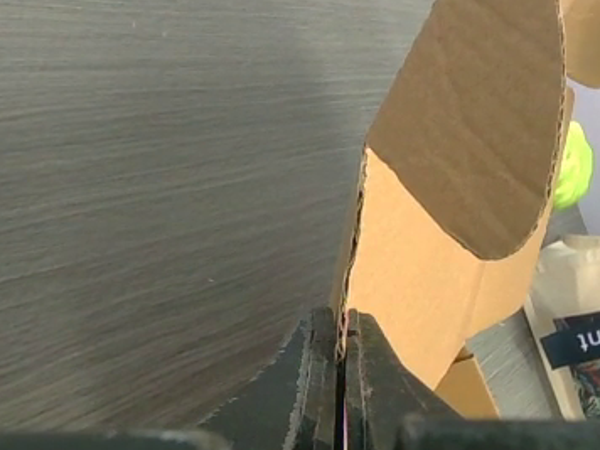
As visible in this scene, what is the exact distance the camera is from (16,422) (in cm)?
28.8

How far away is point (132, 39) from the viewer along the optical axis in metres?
0.393

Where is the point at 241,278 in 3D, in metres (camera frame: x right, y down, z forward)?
(-0.034, 0.032, 0.396)

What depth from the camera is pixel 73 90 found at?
0.356m

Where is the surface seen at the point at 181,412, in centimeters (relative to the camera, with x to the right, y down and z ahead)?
(-6.0, 9.6, 34.3)

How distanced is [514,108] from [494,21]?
0.078ft

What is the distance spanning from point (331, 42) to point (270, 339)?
0.843 ft

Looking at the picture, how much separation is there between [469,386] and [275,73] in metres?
0.252

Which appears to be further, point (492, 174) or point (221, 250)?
point (221, 250)

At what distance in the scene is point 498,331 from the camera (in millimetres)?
580

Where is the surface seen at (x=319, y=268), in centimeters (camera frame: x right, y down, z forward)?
(1.4, 3.0, 44.7)

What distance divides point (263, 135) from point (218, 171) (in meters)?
0.052

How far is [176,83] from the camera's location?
407mm

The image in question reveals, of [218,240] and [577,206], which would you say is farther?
[577,206]

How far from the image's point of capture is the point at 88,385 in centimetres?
31.4

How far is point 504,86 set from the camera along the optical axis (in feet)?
0.542

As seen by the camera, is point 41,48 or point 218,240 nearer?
point 41,48

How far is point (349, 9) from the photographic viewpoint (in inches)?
22.31

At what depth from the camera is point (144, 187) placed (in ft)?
1.210

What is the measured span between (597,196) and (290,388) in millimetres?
831

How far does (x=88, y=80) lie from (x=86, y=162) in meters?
0.049

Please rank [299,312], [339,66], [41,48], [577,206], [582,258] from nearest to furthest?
[41,48] < [299,312] < [339,66] < [582,258] < [577,206]

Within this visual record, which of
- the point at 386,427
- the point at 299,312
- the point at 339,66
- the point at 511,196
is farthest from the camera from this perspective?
the point at 339,66
